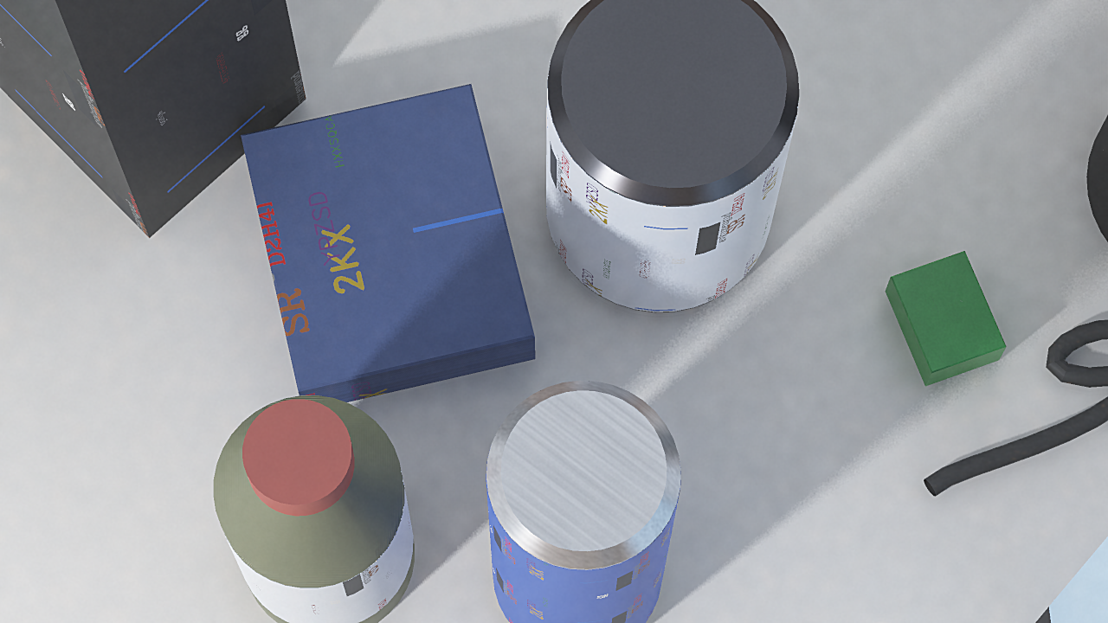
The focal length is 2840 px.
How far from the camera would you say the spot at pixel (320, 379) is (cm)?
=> 88.9
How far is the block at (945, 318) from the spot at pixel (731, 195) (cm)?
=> 11.6
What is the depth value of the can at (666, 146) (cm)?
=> 82.2
